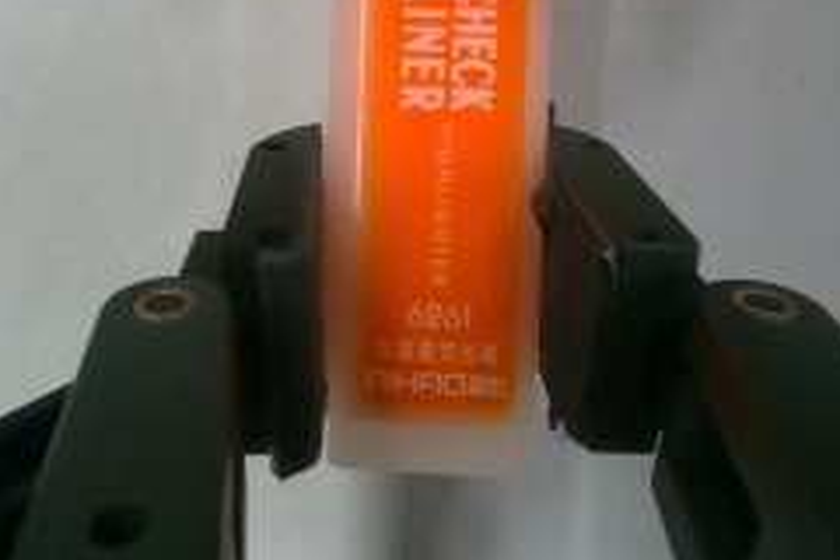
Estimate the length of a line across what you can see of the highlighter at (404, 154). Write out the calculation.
Actual size ≈ 2.3 cm
Endpoints: (323, 152), (543, 160)
Size in pixels = √((543 - 323)² + (160 - 152)²) = 220 px
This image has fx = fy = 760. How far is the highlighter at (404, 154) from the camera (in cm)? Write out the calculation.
Depth = focal length · actual size / size in pixels = 760 · 2.3 / 220 = 7.9 cm
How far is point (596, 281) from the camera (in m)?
0.067
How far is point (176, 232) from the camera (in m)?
0.134
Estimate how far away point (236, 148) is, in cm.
13.5
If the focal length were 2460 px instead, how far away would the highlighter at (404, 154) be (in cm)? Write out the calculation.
Depth = focal length · actual size / size in pixels = 2460 · 2.3 / 220 = 25.7 cm
